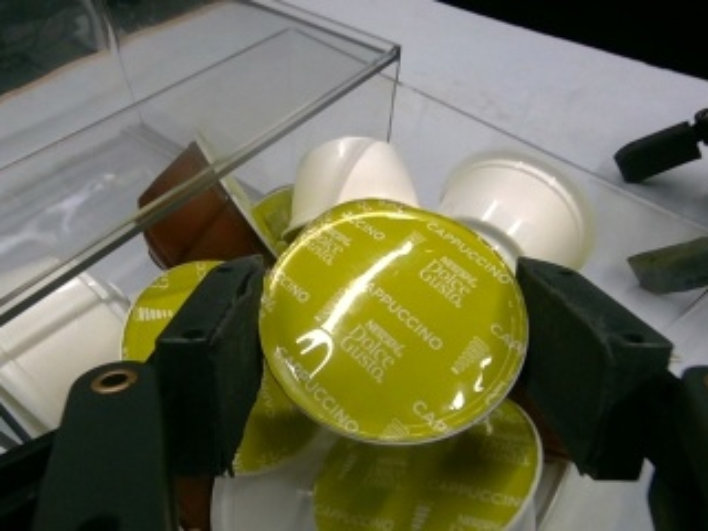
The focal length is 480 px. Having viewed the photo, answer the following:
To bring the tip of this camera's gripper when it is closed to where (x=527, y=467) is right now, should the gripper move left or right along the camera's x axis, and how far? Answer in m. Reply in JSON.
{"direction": "right", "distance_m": 0.027}

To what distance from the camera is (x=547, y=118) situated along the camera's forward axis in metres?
0.380

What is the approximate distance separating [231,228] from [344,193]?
1.45 inches

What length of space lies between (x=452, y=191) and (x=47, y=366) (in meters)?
0.122

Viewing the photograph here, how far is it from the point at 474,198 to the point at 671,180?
0.249 m

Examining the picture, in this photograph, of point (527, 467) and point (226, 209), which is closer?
point (527, 467)

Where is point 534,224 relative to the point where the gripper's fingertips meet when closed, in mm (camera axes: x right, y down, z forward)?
(46, -19, 28)

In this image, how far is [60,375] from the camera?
0.105m

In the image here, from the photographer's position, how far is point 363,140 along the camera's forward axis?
0.167 meters

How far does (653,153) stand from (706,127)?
0.096ft

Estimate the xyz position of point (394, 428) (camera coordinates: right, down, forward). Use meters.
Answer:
(0.006, 0.025, 0.074)

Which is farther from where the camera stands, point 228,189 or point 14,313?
point 228,189

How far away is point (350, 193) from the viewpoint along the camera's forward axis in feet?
0.493

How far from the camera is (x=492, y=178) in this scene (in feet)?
0.496

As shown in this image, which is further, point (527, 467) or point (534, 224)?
point (534, 224)

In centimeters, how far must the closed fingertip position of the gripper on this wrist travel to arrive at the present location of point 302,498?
5.6

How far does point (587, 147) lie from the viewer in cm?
35.3

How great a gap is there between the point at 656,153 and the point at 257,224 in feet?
0.908

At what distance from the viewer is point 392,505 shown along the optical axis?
0.327ft

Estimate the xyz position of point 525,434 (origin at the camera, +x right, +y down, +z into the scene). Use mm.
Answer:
(34, 34, 96)

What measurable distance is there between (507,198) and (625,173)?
222mm

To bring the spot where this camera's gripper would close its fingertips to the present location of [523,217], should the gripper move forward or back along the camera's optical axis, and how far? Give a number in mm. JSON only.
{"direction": "forward", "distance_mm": 28}

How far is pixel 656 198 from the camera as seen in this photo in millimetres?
312

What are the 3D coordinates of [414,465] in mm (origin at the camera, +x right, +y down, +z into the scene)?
(13, 44, 105)

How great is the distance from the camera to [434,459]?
0.104 m
